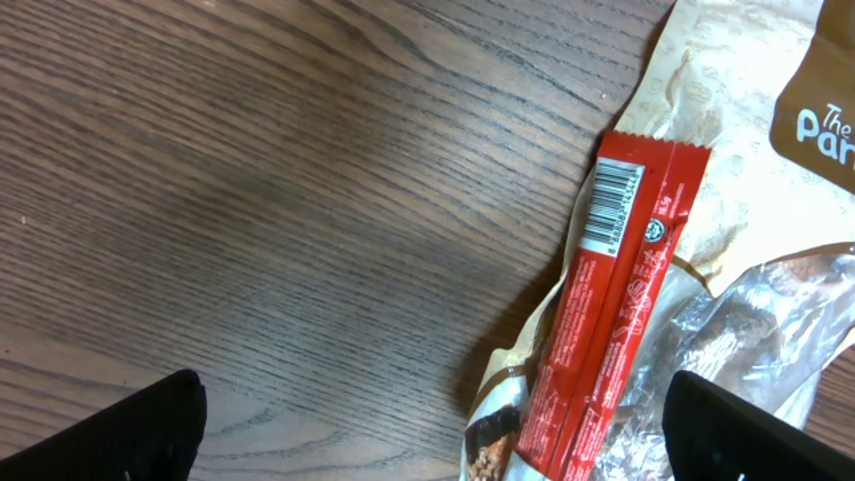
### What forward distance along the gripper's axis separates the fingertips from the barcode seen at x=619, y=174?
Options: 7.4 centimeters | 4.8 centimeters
7.4 centimeters

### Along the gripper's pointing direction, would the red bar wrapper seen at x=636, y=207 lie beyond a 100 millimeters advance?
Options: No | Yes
No

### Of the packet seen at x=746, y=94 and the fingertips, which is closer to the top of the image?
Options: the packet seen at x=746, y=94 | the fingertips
the packet seen at x=746, y=94

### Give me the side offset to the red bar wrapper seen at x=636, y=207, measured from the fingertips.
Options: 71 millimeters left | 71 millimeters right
71 millimeters right

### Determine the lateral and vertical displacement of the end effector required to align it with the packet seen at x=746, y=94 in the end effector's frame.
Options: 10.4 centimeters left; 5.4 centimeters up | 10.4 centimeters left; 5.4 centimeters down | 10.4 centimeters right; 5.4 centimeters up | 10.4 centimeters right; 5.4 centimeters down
10.4 centimeters right; 5.4 centimeters up

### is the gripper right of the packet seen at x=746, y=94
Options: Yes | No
No

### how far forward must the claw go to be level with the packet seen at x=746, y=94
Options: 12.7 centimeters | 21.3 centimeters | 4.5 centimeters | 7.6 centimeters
7.6 centimeters

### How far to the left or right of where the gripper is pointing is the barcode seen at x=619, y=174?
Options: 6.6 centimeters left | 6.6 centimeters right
6.6 centimeters right

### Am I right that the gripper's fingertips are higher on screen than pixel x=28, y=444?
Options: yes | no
yes

